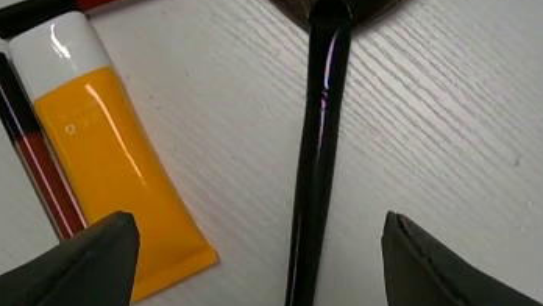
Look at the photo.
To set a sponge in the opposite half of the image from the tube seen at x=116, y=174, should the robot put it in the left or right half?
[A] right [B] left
A
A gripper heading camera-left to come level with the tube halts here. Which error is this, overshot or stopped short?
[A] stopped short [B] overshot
A
